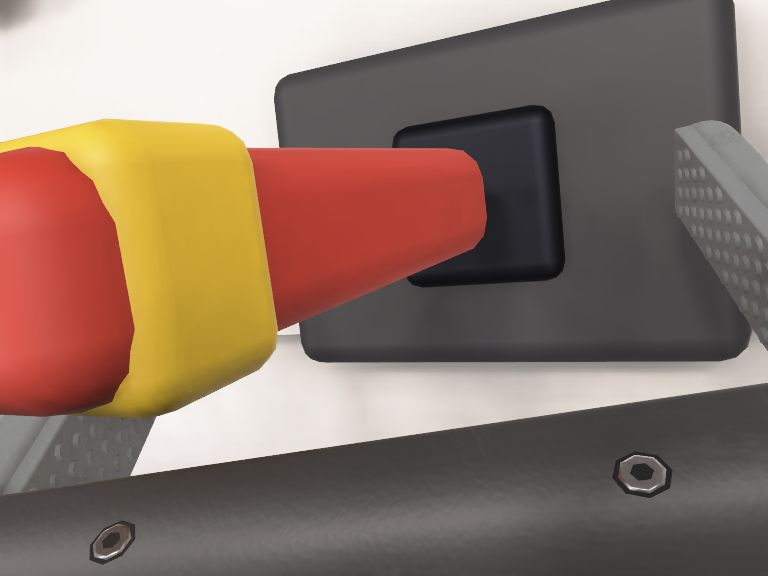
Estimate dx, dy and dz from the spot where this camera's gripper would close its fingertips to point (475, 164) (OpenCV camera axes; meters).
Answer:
(0.014, -0.015, 0.008)

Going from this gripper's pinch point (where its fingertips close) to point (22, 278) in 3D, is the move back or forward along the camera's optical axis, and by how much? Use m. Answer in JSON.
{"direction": "back", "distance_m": 0.095}

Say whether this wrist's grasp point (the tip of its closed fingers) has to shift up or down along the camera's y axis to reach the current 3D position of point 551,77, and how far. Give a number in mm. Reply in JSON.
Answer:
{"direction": "up", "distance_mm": 43}

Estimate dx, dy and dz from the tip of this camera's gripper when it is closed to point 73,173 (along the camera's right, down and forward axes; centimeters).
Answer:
(-3.5, 0.4, -9.2)

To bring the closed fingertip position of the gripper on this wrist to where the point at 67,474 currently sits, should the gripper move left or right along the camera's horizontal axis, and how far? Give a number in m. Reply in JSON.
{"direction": "left", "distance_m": 0.058}

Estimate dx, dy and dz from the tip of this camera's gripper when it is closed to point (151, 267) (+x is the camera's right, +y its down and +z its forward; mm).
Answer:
(-29, 13, -89)

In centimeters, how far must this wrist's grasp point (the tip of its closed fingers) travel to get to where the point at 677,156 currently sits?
5.6

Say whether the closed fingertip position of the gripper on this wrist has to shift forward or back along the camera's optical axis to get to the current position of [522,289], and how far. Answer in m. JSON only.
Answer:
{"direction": "forward", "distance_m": 0.042}

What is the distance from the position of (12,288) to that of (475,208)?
4.47 inches

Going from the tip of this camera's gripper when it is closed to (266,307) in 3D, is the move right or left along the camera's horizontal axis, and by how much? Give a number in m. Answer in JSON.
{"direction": "left", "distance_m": 0.021}

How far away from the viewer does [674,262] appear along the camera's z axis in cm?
17.6

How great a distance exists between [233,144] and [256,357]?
0.024 meters

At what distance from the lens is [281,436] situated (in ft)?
0.885

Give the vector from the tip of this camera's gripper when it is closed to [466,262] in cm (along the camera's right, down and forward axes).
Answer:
(1.7, 0.7, 4.3)

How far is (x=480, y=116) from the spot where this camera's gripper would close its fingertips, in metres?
0.055

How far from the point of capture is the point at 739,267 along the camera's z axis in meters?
0.113

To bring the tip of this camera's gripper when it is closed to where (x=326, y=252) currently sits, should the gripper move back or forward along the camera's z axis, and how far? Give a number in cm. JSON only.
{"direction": "back", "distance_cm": 5.7}

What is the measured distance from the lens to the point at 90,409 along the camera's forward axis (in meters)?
0.066

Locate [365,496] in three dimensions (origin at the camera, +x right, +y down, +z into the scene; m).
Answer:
(-0.002, 0.020, 0.063)

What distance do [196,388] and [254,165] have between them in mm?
30
